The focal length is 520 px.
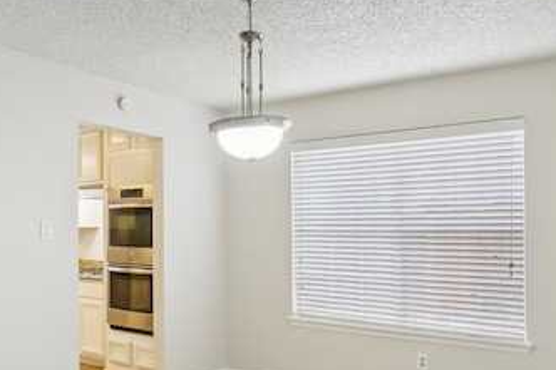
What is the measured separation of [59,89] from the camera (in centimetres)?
357

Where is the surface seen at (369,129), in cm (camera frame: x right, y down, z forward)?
(73, -43, 427)

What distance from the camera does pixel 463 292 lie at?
3769 millimetres

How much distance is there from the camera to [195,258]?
462 cm

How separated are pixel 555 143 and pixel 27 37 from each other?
11.2 feet

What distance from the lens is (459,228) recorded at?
380 cm

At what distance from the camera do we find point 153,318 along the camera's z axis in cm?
447

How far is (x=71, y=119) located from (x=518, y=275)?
3.30 metres

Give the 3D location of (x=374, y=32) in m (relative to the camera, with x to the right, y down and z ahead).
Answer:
(0.55, -0.88, 3.12)

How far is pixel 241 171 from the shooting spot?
4.91 metres

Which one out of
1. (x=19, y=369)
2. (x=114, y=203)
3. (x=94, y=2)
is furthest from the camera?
(x=114, y=203)

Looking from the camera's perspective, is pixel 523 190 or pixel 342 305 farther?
pixel 342 305

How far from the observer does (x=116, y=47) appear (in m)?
3.30

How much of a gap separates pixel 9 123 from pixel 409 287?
305cm

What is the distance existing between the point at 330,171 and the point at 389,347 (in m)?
1.51

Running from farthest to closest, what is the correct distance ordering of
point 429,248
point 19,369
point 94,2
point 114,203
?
point 114,203
point 429,248
point 19,369
point 94,2

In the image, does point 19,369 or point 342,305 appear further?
point 342,305

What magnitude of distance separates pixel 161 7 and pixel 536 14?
199 cm

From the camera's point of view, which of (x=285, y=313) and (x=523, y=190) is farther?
(x=285, y=313)

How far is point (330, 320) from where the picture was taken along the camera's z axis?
4.34 metres

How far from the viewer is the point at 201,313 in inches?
183

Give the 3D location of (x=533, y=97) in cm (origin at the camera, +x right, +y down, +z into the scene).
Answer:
(174, -58, 367)

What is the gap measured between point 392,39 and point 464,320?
2040 millimetres
